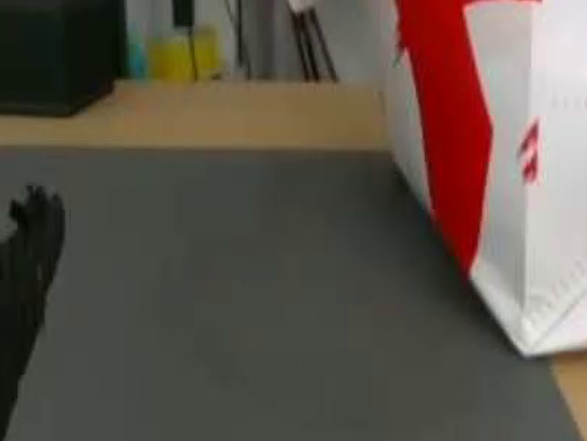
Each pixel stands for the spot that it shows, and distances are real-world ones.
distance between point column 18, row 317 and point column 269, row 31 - 265.6 cm.
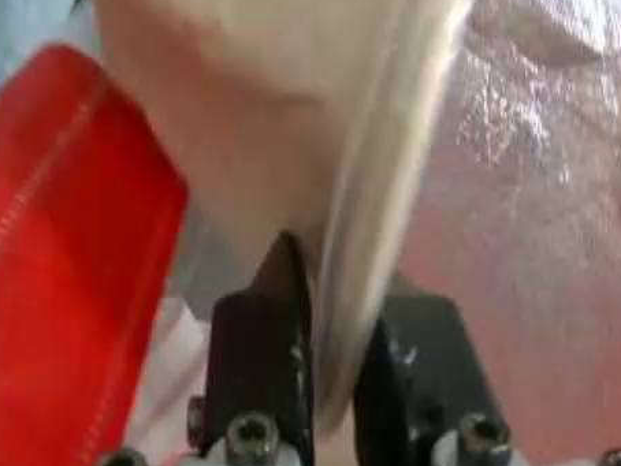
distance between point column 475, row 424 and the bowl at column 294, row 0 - 7.5 cm.
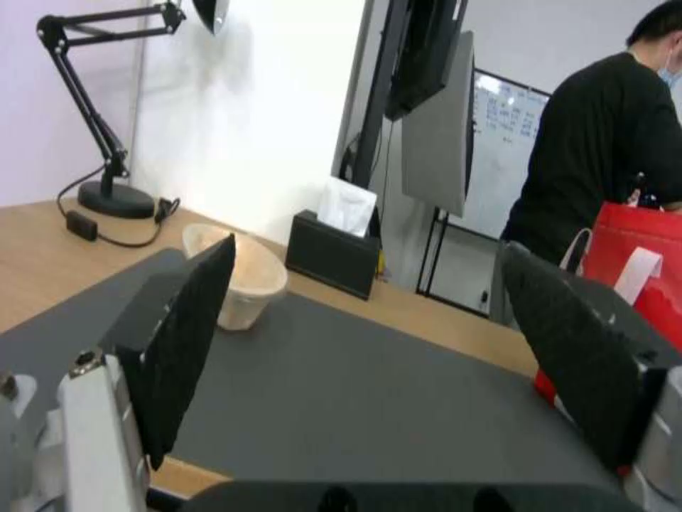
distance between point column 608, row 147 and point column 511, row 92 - 164.0 cm.
